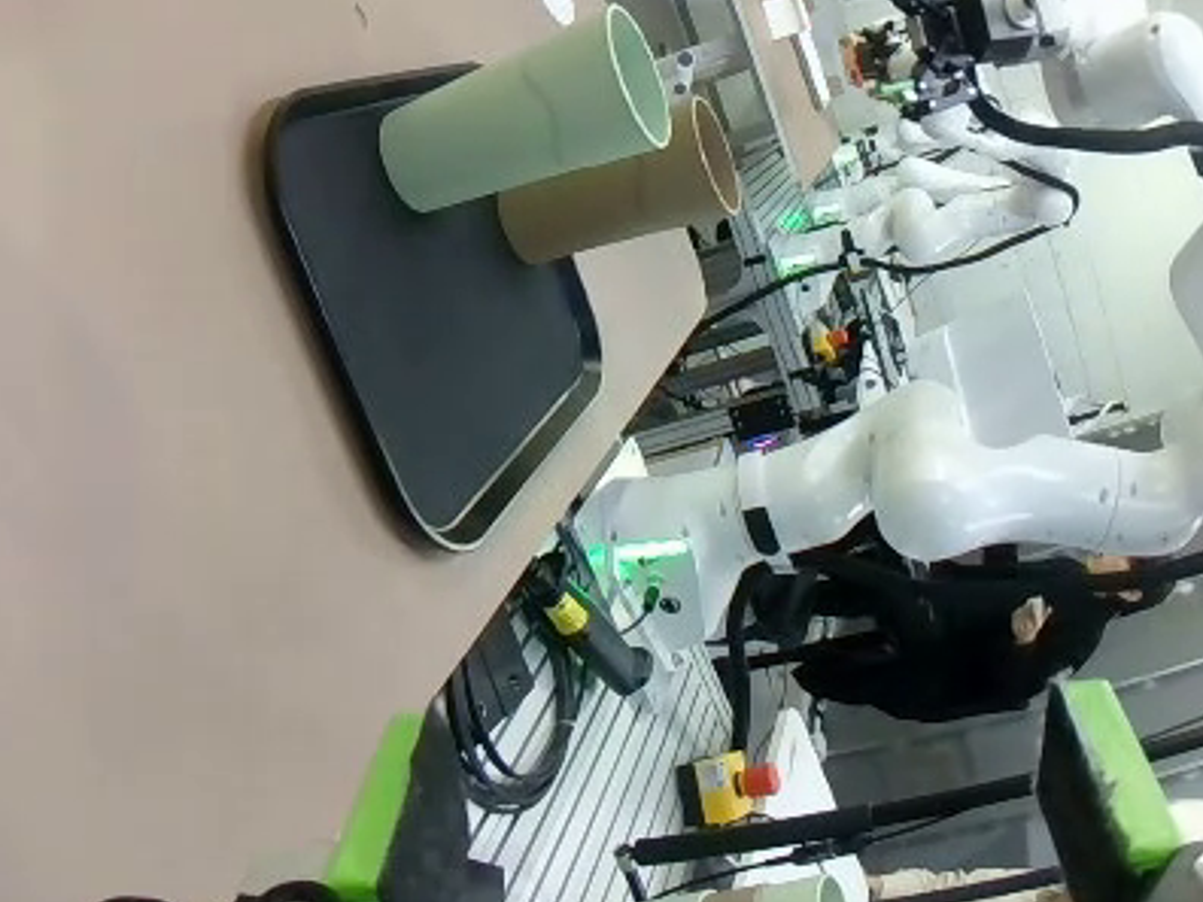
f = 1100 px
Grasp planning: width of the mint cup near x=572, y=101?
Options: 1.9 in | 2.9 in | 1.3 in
2.9 in
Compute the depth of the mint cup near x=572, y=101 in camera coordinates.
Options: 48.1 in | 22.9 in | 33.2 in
22.9 in
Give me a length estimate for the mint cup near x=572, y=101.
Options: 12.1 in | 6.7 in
6.7 in
